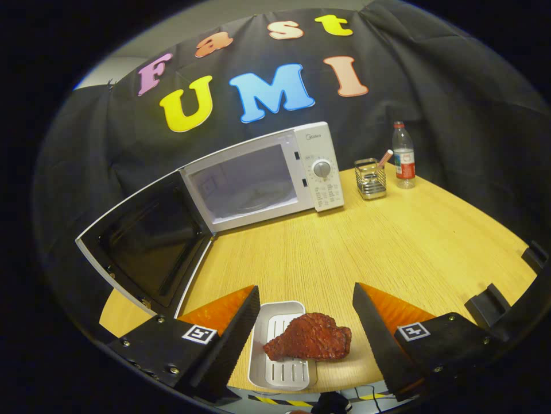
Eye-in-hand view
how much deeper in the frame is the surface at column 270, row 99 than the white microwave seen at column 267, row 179 Just about 8.2 in.
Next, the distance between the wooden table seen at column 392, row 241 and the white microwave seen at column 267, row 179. Around 14.2 in.
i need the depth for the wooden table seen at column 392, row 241 Around 10.9 in.
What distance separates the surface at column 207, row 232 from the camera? About 19.7 in from the camera.
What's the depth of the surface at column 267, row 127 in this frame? That's 30.7 in.
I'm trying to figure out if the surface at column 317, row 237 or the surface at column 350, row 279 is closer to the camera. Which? That's the surface at column 350, row 279.
